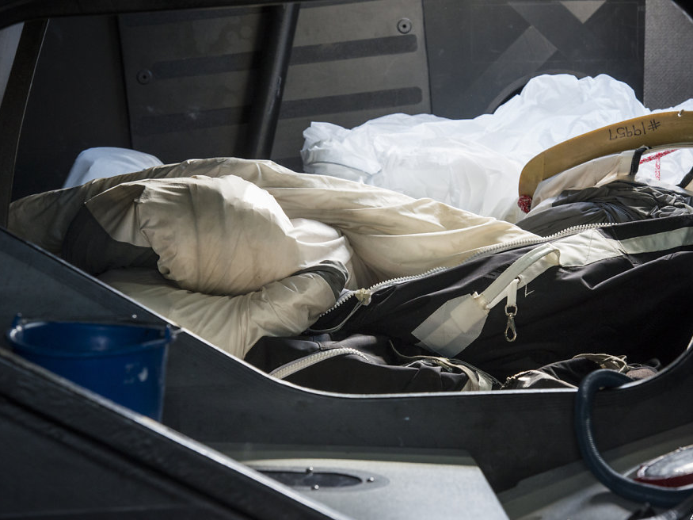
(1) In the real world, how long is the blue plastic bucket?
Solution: About 25 centimetres.
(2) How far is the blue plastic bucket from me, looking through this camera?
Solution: About 151 centimetres.
